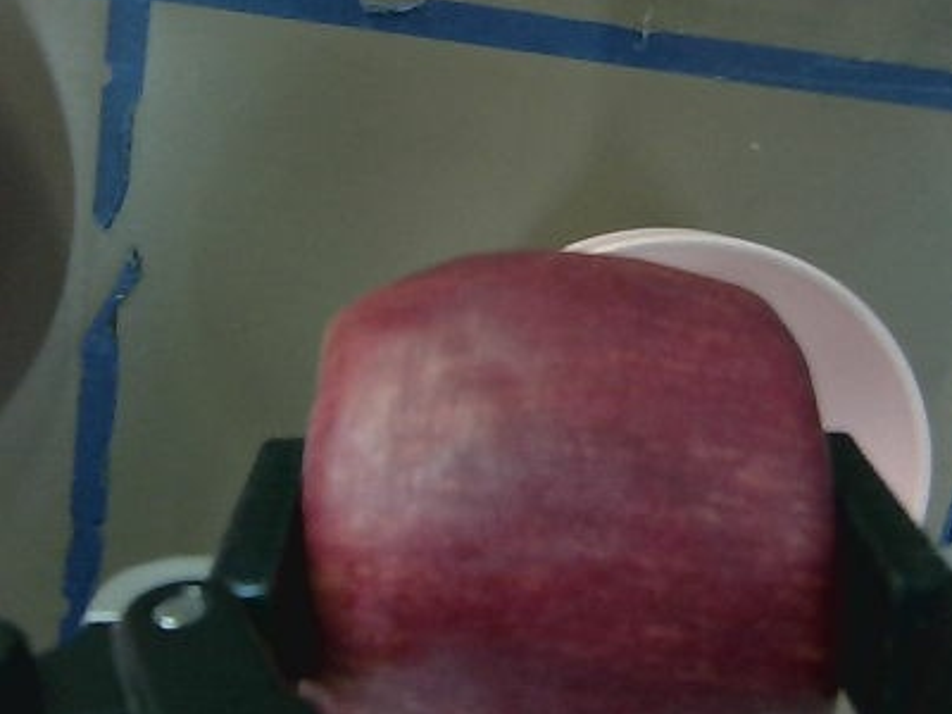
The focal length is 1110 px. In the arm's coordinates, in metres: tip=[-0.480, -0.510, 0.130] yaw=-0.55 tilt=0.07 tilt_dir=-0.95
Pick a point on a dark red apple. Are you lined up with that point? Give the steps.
Dark red apple: pixel (567, 503)
Where the gripper would land: (554, 494)
Error right in the image ≈ -0.003 m
Error up in the image ≈ 0.016 m
Image right, in the arm's axes = (cos(yaw), sin(yaw)) = (cos(-0.55), sin(-0.55)) = (0.853, -0.523)
Image up, in the arm's axes = (-sin(yaw), cos(yaw)) = (0.523, 0.853)
Move = error right × image right + error up × image up = -0.003 × (0.853, -0.523) + 0.016 × (0.523, 0.853) = (0.006, 0.015) m
Goal = tip + move = (-0.480, -0.510) + (0.006, 0.015) = (-0.474, -0.495) m
Distance to move = √(0.006² + 0.015²) = 0.016 m
Lined up (within 0.02 m)? 0.016 < 0.02, so yes
